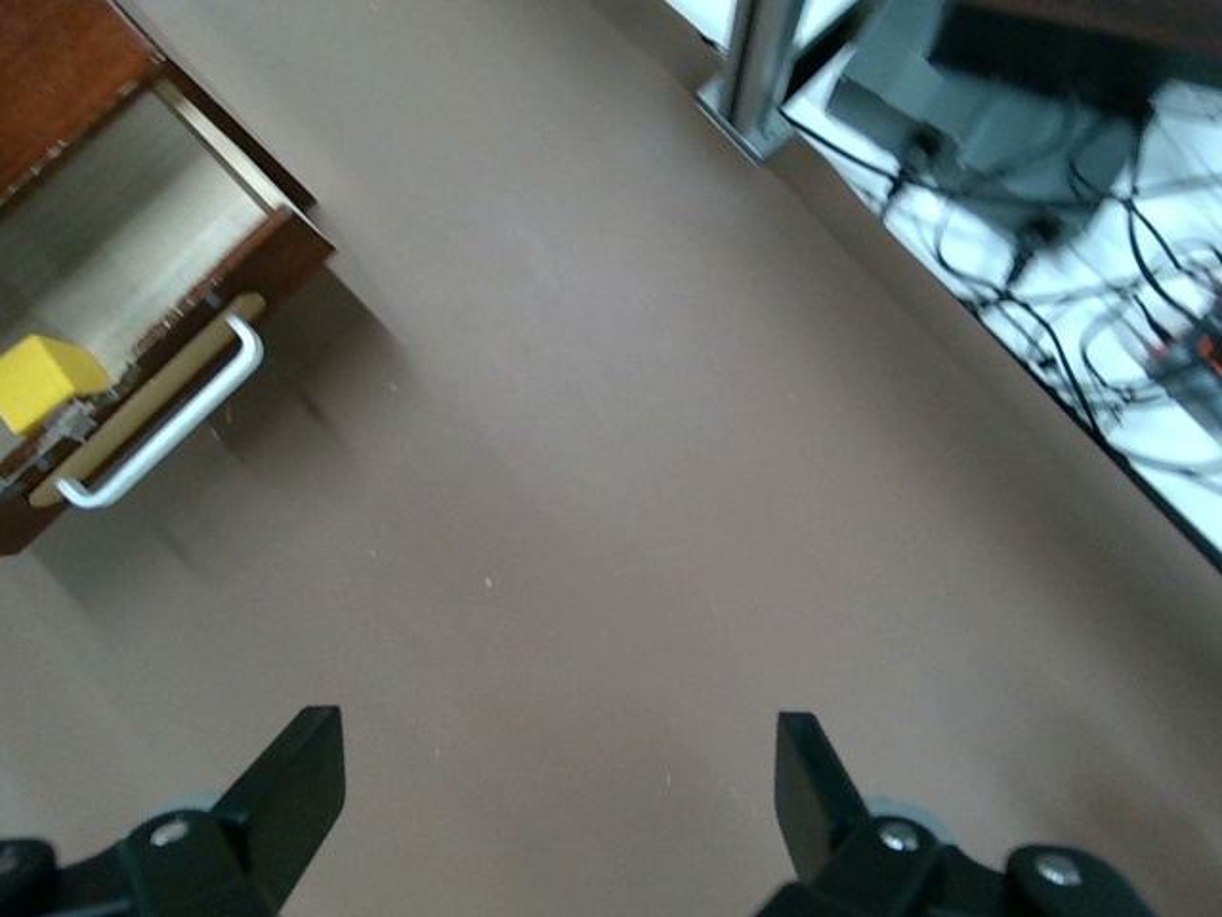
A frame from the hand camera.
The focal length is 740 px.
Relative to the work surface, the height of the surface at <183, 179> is 125 millimetres.
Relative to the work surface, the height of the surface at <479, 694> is 0 millimetres.
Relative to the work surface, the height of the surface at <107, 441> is 158 millimetres.
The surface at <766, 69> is 120 millimetres above the work surface.
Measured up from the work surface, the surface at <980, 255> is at 23 millimetres.
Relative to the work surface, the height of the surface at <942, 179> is 33 millimetres.
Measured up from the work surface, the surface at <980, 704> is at 0 millimetres.
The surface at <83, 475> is 149 millimetres above the work surface.
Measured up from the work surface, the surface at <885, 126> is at 42 millimetres.
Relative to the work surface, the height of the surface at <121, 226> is 125 millimetres.
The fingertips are 460 millimetres off the work surface.
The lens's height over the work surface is 627 millimetres.
